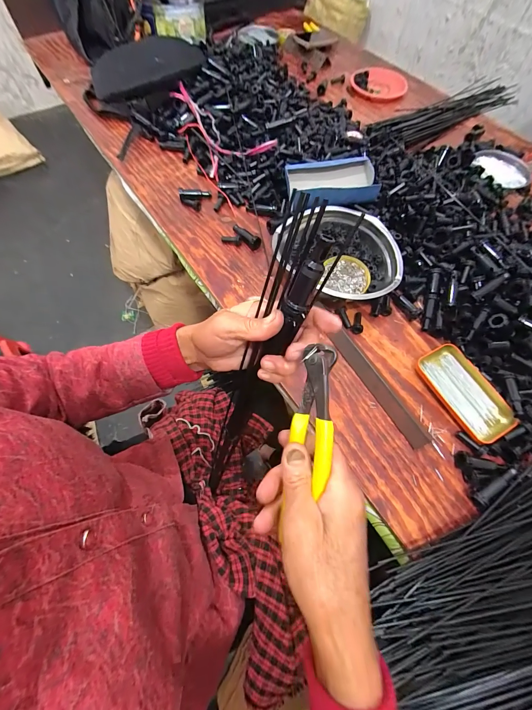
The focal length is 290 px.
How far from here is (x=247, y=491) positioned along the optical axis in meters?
0.55

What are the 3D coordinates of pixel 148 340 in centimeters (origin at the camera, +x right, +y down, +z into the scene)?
(-13.1, -1.6, 32.1)

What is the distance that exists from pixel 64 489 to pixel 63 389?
6.01 inches

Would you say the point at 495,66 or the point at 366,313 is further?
the point at 495,66

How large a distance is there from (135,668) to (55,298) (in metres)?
1.85

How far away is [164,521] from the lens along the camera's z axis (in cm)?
29.2

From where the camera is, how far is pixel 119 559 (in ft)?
0.69

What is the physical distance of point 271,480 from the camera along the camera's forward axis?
0.804ft

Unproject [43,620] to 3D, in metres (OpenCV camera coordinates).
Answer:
(-0.115, 0.138, 0.149)

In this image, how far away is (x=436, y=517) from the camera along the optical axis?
0.37 meters

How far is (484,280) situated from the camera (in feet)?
1.56

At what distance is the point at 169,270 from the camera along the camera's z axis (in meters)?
0.95

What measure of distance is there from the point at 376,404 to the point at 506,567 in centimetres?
22.7

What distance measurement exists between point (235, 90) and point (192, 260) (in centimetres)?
50.7

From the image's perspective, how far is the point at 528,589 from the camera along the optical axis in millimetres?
318

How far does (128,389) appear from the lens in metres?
0.34

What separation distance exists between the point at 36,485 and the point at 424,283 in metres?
0.59

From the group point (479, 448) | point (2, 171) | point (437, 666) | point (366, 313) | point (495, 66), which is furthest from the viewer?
point (2, 171)

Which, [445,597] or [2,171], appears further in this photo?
[2,171]

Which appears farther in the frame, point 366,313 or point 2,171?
point 2,171

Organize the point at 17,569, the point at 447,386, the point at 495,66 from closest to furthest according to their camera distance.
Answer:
the point at 17,569 < the point at 447,386 < the point at 495,66

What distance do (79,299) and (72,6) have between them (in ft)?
3.77

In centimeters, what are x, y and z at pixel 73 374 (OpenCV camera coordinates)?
(-21.6, 2.1, 32.3)
